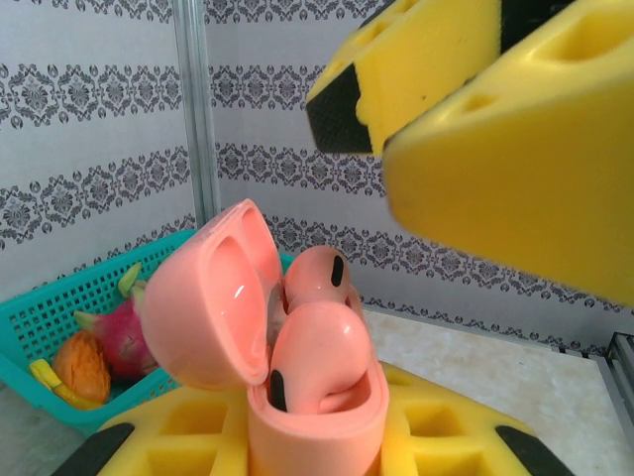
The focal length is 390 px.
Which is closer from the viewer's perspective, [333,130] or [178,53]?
[333,130]

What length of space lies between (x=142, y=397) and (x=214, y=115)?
52.7cm

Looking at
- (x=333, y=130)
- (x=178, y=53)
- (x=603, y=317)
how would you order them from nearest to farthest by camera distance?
(x=333, y=130) → (x=603, y=317) → (x=178, y=53)

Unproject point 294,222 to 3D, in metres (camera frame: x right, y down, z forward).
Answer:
(-0.030, -0.035, 0.741)

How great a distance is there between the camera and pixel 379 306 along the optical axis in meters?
0.732

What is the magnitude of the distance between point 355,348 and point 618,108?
1.67 inches

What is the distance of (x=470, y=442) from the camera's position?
0.184ft

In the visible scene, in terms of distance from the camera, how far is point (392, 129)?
0.102 metres

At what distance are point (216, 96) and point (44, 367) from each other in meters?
0.508

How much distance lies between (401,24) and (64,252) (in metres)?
0.578

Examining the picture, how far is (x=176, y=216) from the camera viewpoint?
0.736 meters

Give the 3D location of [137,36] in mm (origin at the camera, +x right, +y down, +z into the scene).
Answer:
(-264, -312, 587)

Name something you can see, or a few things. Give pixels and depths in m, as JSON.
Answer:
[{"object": "coral-pink charging case", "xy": [318, 407], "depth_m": 0.058}]

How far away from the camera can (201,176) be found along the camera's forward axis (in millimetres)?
755

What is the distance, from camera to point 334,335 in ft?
0.187

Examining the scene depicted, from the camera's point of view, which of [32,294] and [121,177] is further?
[121,177]

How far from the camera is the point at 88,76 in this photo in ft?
1.726

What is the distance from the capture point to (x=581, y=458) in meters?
0.398
